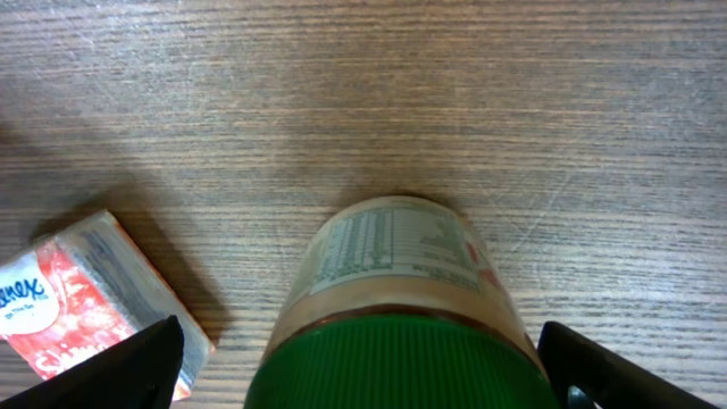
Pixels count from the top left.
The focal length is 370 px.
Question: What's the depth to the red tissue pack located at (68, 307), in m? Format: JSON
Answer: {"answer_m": 0.122}

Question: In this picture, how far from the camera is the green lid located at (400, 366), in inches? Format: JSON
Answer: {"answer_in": 2.4}

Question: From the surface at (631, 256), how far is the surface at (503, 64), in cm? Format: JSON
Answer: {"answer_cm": 8.1}

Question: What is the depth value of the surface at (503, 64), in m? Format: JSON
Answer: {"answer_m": 0.106}

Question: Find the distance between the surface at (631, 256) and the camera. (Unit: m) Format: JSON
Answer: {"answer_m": 0.127}

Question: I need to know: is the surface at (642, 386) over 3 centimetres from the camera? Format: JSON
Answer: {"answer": true}

